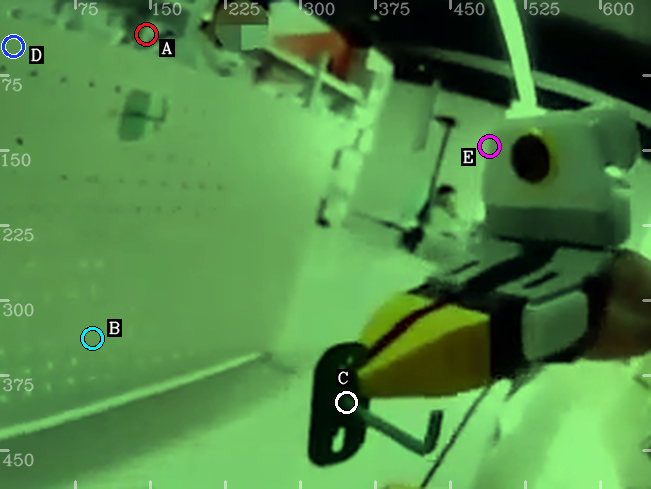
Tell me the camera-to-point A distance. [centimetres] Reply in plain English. 273.5cm or so.
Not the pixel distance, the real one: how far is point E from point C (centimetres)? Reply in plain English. They're about 15.3cm apart.
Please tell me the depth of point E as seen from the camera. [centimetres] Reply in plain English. It's 21.7cm away.
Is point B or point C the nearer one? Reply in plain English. Point C is closer to the camera.
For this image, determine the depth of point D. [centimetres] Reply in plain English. The camera is 23.2cm from point D.
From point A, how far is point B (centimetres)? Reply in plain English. ~302.8cm
